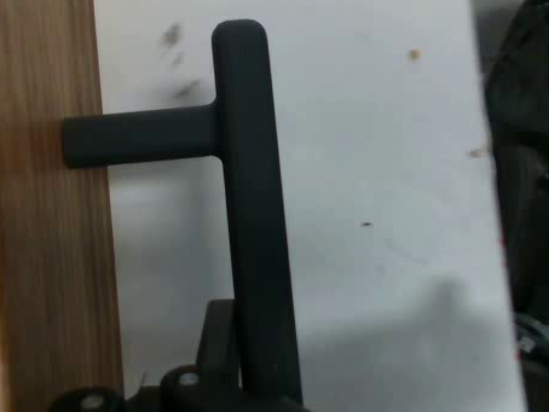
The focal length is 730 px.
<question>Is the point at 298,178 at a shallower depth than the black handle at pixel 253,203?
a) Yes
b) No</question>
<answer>b</answer>
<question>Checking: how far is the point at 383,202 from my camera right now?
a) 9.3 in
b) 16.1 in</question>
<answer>a</answer>
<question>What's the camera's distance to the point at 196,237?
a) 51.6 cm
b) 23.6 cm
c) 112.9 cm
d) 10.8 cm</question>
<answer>b</answer>
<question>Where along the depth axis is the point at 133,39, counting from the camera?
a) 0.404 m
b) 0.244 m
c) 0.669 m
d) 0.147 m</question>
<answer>b</answer>
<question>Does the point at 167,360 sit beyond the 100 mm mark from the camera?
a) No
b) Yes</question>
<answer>b</answer>
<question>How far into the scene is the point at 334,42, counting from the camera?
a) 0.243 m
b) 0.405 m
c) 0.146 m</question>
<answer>a</answer>
